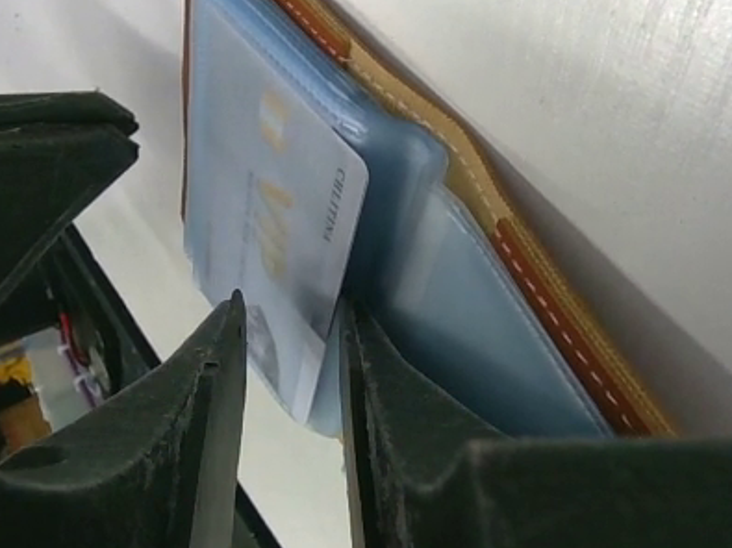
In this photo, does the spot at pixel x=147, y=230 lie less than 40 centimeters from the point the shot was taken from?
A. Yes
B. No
A
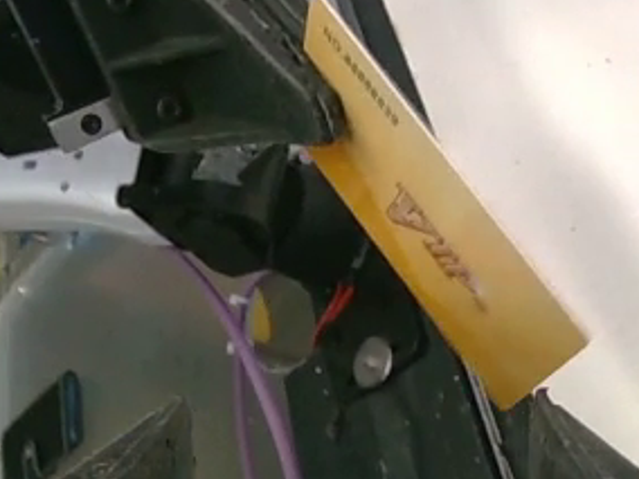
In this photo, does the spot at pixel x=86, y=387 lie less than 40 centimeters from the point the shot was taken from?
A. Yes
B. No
B
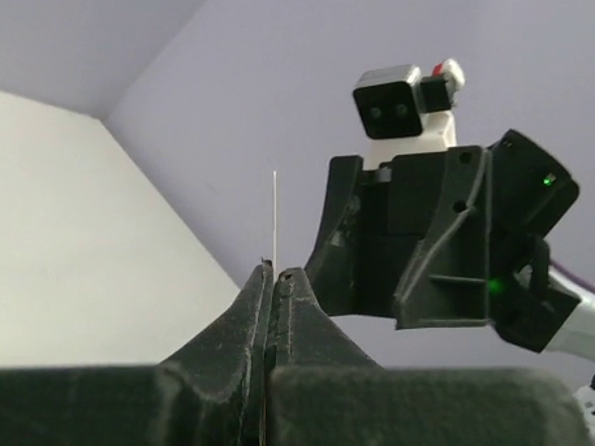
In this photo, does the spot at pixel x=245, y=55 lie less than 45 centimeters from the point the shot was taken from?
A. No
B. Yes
A
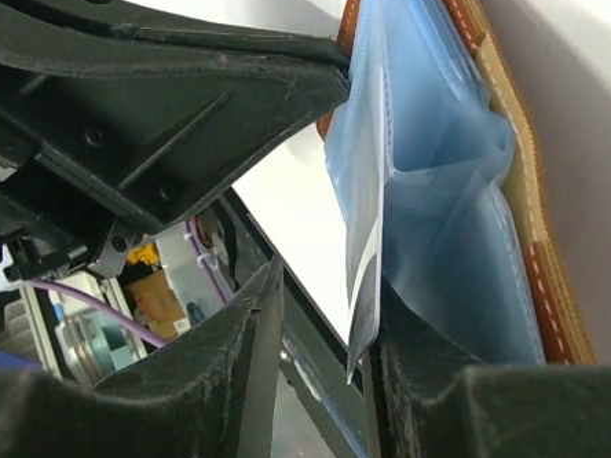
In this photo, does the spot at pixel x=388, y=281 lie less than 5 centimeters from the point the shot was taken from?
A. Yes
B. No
B
